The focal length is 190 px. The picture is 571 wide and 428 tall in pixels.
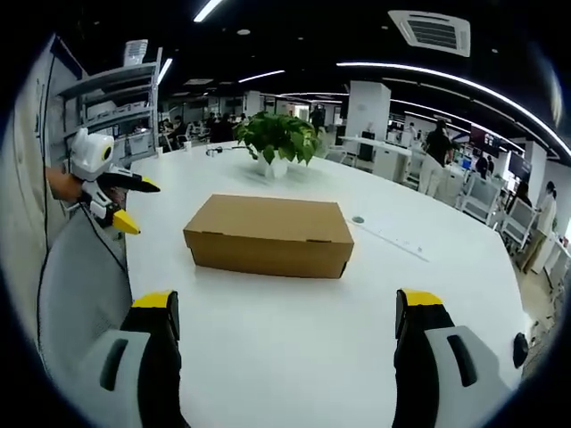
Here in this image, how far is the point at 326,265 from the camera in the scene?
0.320m

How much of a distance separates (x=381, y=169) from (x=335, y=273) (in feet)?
10.059

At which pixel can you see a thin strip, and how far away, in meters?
[395,244], 0.438 meters

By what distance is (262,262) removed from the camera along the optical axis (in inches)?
12.68

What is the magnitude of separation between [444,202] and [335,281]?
2810 mm

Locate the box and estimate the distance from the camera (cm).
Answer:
(267, 234), 30.1 cm

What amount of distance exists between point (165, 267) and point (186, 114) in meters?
6.882

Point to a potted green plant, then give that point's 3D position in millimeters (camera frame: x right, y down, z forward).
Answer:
(278, 135), at (-31, -296, 704)

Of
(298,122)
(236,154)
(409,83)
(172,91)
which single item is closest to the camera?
(298,122)

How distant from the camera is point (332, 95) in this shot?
5264 millimetres

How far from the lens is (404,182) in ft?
8.729

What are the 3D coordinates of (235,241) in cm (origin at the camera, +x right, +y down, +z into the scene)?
(-8.3, 5.0, 30.0)

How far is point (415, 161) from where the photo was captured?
2.386 metres

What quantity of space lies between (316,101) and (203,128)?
3834 millimetres

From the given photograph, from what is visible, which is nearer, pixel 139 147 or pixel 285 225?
pixel 285 225

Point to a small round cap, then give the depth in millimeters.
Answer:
[357,219], 545 millimeters

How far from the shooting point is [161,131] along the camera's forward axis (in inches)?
171.20

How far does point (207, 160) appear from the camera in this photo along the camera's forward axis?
1.110 m

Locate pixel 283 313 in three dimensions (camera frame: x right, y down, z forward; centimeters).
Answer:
(-0.5, 16.4, 26.8)

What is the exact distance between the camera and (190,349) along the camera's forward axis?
19.0 centimetres
